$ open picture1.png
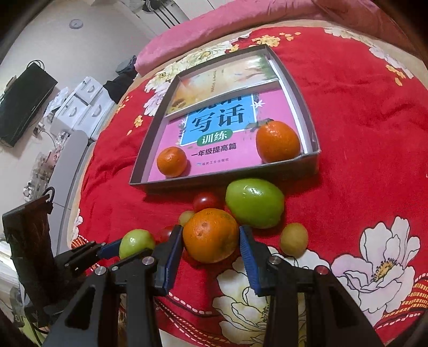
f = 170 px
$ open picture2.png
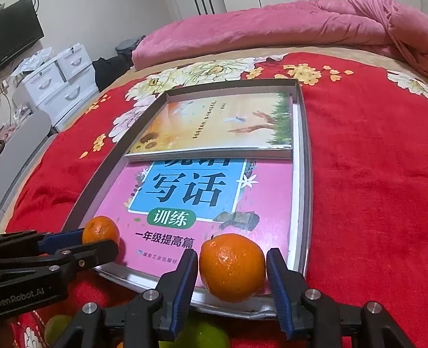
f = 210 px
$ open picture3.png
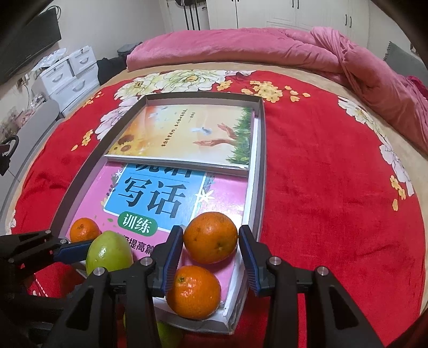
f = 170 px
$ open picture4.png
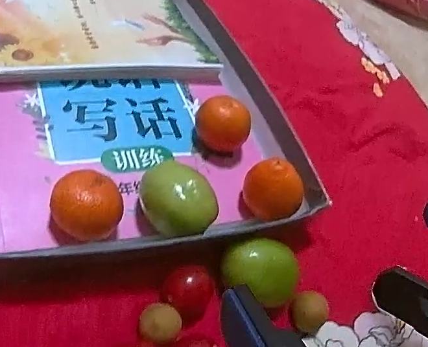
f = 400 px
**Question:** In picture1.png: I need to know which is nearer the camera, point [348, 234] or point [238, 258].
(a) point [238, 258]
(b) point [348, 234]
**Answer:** b

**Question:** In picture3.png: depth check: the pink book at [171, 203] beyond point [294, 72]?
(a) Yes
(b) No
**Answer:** b

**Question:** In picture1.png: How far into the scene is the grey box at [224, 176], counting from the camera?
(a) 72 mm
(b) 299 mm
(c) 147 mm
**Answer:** c

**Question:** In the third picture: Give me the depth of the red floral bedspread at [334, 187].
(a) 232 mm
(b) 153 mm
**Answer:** b

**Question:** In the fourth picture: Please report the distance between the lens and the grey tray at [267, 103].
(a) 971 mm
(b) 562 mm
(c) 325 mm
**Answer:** c

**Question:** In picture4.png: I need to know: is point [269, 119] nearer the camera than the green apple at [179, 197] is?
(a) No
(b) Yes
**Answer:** a

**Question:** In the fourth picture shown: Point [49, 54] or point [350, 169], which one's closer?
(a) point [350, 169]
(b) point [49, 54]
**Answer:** b

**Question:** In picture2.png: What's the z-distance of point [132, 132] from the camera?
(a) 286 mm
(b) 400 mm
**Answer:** a

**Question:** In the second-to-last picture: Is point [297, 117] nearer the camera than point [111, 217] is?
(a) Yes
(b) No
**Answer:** b

